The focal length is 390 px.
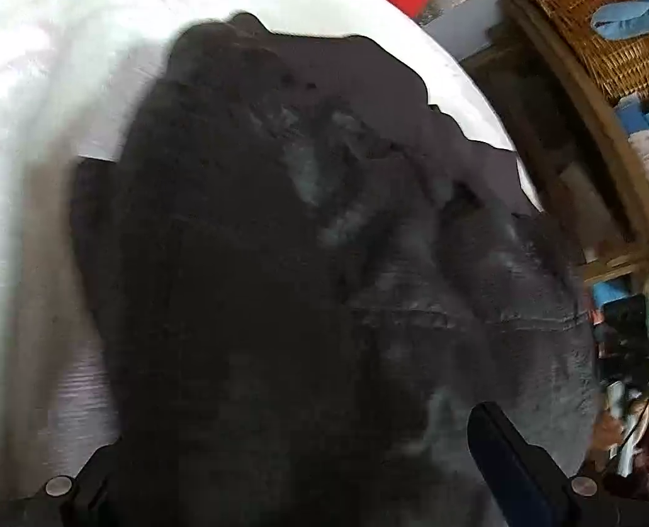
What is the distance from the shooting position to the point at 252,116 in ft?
0.425

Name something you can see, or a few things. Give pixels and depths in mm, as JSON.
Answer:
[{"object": "black jacket", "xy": [320, 339], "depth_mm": 109}]

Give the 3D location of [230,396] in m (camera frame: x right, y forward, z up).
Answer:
(-0.023, 0.089, -0.032)

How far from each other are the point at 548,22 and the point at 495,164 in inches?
30.55

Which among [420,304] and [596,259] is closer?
[420,304]

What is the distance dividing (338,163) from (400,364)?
0.268 ft

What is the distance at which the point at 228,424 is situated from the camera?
0.281 ft

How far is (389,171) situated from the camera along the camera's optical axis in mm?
171

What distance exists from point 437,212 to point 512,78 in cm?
123.7

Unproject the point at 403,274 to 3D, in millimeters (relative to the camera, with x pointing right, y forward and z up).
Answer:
(29, 142, -4)

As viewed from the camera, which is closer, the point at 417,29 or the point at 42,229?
the point at 42,229

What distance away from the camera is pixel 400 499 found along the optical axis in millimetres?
97

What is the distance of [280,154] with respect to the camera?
0.132 meters

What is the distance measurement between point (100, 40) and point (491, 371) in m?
0.238

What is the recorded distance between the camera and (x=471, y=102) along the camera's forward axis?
61.8cm

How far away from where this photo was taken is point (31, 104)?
10.6cm

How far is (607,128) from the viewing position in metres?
0.618

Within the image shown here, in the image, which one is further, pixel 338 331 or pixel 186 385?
pixel 338 331
